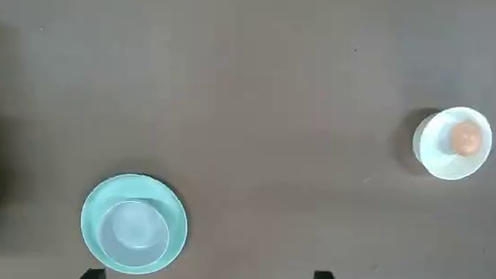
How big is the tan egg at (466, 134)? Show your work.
True size ~ 5.8 cm
Edge pixels: (466, 121), (466, 156)
Apparent size = 156 - 121 = 35 px
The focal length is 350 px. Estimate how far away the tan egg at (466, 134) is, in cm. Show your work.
Depth = focal length * true size / apparent size = 350 * 5.8 / 35 = 58.0 cm
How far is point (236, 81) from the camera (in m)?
0.587
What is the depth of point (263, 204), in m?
0.631
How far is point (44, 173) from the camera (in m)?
0.614
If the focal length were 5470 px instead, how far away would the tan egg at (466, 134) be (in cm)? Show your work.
Depth = focal length * true size / apparent size = 5470 * 5.8 / 35 = 906.5 cm
